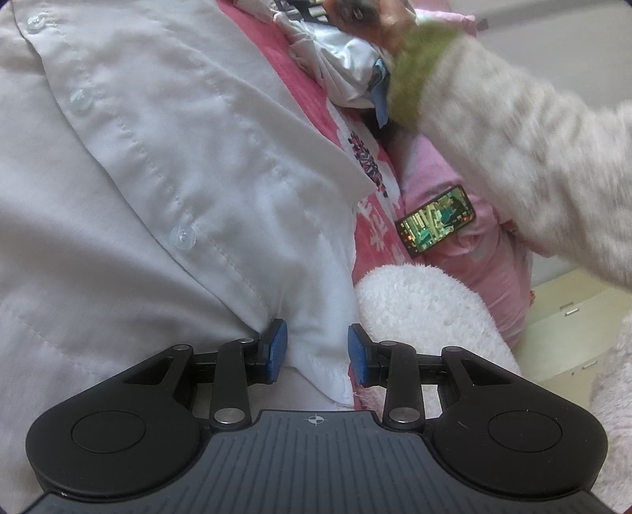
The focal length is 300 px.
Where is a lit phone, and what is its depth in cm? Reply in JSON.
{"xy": [435, 220], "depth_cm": 50.1}
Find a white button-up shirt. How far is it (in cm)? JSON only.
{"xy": [150, 166], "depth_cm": 10.4}
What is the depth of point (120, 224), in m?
0.088
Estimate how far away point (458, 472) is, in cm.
4.3
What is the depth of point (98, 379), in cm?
6.6
